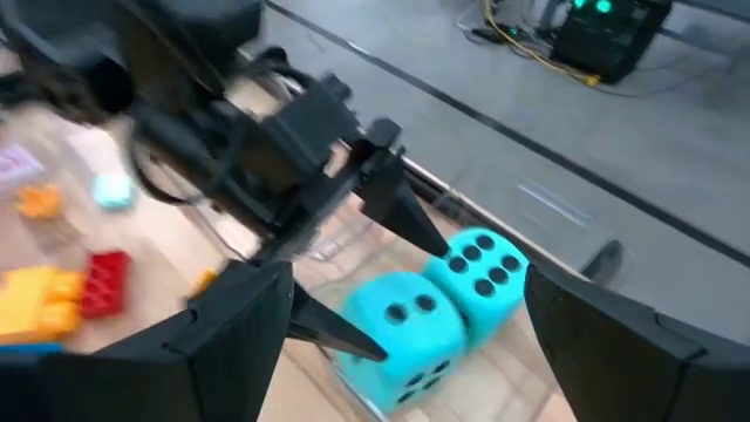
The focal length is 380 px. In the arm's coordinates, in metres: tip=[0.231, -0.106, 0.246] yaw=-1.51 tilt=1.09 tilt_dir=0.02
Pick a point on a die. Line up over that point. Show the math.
Die: at (477, 274)
Where the gripper would land: below the picture
Offset right in the picture ≈ 0.089 m
Offset up in the picture ≈ 0.116 m
Picture right, in the arm's axes = (cos(yaw), sin(yaw)) = (cos(-1.51), sin(-1.51)) = (0.061, -0.998)
Picture up, in the arm's axes = (-sin(yaw), cos(yaw)) = (0.998, 0.061)
Move = offset right × picture right + offset up × picture up = 0.089 × (0.061, -0.998) + 0.116 × (0.998, 0.061) = (0.121, -0.082) m
New position = tip + move = (0.231, -0.106) + (0.121, -0.082) = (0.352, -0.188) m
Distance to move = √(0.121² + (-0.082)²) = 0.146 m
Lined up before the move (within 0.02 m)? 0.146 ≥ 0.02, so no
